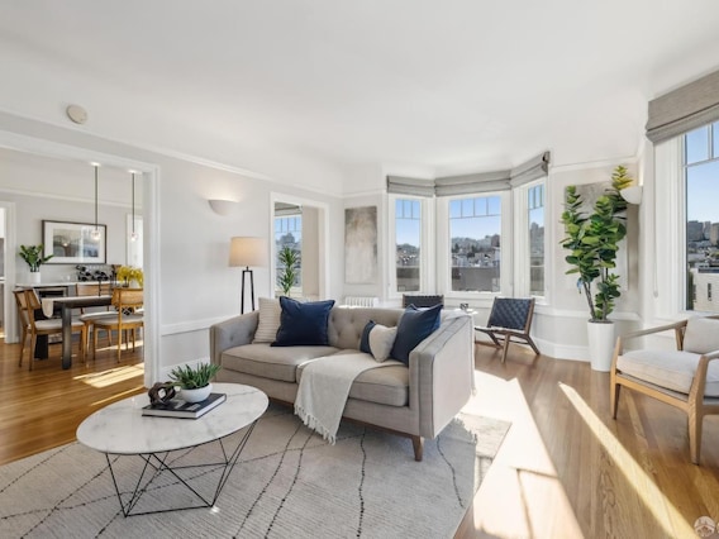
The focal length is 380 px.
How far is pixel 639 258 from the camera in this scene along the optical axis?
3.97m

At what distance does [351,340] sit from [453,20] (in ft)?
7.95

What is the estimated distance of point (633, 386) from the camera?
8.48ft

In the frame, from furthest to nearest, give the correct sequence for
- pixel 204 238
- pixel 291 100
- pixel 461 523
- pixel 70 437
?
pixel 204 238 > pixel 291 100 > pixel 70 437 > pixel 461 523

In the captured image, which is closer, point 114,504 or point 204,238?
point 114,504

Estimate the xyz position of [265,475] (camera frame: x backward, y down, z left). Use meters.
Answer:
(-2.10, 1.13, 0.51)

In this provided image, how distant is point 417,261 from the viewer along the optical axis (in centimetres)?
583

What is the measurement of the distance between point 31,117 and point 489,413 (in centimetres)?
409

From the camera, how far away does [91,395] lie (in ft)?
11.4

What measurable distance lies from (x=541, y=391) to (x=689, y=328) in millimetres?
1229

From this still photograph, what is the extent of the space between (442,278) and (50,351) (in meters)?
5.53

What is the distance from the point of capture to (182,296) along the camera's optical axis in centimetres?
391

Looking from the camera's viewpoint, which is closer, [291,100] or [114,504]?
[114,504]

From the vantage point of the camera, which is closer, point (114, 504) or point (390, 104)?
point (114, 504)

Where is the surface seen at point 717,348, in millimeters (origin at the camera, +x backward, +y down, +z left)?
(-2527, 547, -2476)

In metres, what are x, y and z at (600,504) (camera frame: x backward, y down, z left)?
(-1.78, 1.13, -1.16)

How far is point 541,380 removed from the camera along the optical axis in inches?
145

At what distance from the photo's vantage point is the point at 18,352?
517cm

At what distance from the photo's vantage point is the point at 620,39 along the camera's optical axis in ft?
8.20

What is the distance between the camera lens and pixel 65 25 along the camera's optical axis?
246 cm

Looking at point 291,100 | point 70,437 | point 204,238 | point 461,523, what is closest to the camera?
point 461,523

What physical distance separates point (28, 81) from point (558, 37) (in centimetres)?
378

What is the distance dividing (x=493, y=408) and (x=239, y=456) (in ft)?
6.32
